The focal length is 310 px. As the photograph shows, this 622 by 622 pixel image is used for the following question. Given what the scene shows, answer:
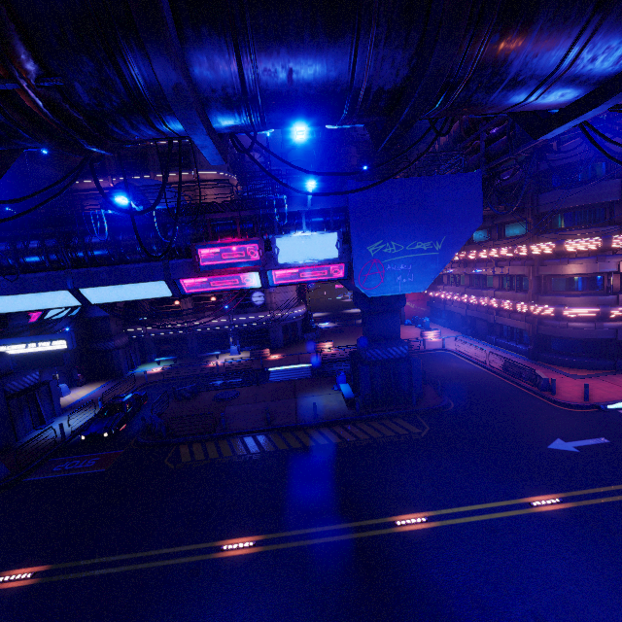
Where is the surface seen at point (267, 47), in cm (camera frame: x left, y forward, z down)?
(25, 183, -155)

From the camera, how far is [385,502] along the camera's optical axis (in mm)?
12266

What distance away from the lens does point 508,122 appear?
16.1m

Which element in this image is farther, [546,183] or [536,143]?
[546,183]

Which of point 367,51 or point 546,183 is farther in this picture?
point 546,183

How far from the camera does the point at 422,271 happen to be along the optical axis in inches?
674

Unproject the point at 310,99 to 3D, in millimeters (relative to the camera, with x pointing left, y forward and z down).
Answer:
(3, 2184, -1484)

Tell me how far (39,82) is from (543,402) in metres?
24.2

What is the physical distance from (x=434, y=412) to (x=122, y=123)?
2046cm

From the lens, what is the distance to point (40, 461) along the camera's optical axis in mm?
17547

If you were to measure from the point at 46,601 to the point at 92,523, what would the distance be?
3133mm

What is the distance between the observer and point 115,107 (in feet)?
6.77

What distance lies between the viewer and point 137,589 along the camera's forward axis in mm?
9742

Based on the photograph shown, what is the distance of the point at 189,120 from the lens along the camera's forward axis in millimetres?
1989

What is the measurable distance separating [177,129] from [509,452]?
17.9 m

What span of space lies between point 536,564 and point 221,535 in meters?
10.3

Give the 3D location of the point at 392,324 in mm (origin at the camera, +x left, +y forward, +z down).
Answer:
(-5398, 20688, 873)

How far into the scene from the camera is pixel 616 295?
70.2 ft

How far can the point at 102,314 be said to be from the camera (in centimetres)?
3238

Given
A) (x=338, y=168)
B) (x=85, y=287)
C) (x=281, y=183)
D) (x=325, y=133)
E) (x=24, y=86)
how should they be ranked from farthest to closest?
(x=338, y=168)
(x=325, y=133)
(x=85, y=287)
(x=281, y=183)
(x=24, y=86)

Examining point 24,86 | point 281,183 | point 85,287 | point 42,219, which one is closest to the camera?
point 24,86

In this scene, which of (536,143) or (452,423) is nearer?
(536,143)

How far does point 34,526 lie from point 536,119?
1989 cm
